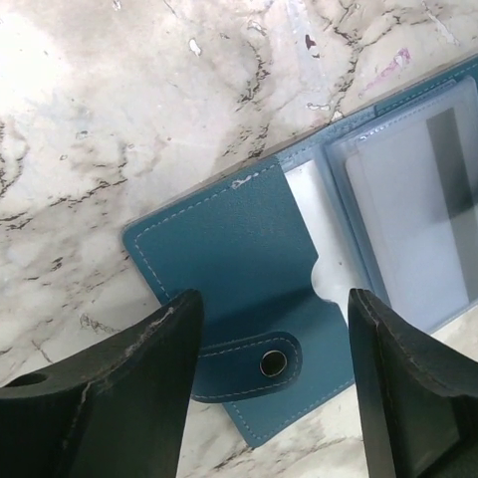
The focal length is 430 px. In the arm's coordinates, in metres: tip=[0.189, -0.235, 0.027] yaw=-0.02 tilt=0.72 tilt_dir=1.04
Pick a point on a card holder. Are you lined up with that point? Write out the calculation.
Card holder: at (221, 244)
Spot straight below the gripper: (265, 287)
Error right in the image ≈ -0.015 m
Error up in the image ≈ 0.018 m
Image right, in the arm's axes = (cos(yaw), sin(yaw)) = (cos(-0.02), sin(-0.02)) = (1.000, -0.020)
Image up, in the arm's axes = (-sin(yaw), cos(yaw)) = (0.020, 1.000)
Move = error right × image right + error up × image up = -0.015 × (1.000, -0.020) + 0.018 × (0.020, 1.000) = (-0.015, 0.018) m
New position = tip + move = (0.189, -0.235) + (-0.015, 0.018) = (0.174, -0.217) m
Length of the move = √((-0.015)² + 0.018²) = 0.023 m
Lined up (within 0.02 m)? 0.023 ≥ 0.02, so no
